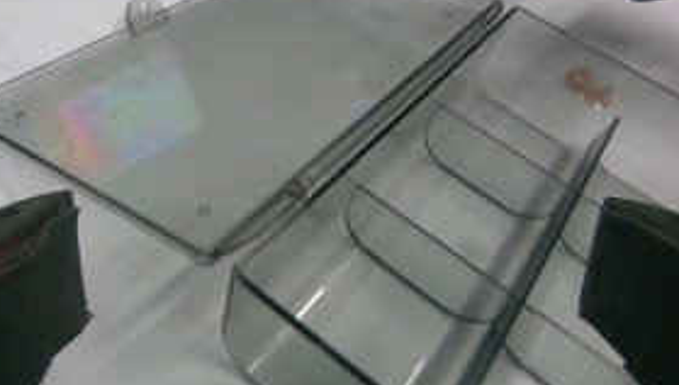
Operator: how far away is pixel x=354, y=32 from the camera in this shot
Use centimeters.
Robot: 26.6
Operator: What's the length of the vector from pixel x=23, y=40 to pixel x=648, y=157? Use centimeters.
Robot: 26.5
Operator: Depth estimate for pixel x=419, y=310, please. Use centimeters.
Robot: 17.2
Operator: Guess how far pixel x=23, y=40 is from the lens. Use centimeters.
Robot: 20.2
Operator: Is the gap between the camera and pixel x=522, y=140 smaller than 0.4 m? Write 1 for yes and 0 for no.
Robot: 1
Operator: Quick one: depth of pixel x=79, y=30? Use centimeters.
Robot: 21.5
